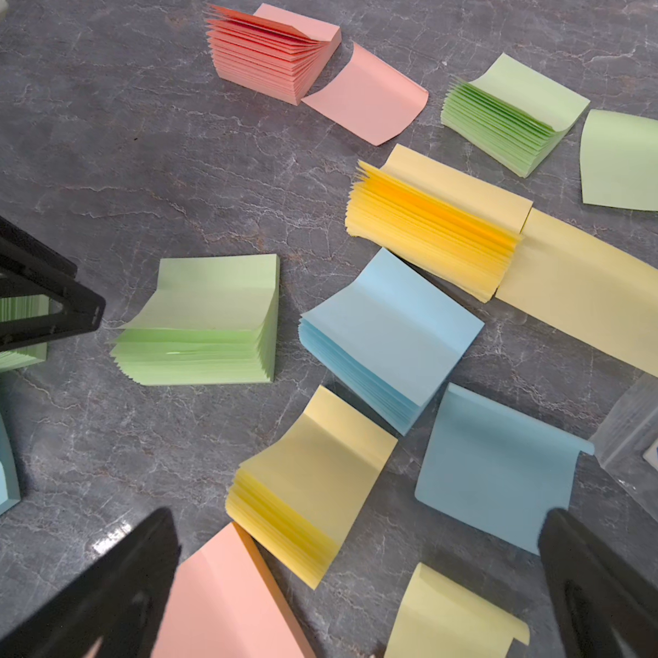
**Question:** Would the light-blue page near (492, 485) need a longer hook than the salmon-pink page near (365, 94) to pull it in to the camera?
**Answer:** No.

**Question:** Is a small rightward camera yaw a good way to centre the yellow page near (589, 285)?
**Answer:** Yes.

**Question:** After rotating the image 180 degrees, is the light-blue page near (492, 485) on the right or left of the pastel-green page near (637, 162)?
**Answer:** Right.

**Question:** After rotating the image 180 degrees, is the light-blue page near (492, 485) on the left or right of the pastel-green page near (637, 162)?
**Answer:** Right.

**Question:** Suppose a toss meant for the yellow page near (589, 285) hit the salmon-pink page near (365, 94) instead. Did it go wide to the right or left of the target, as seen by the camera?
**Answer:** Left.

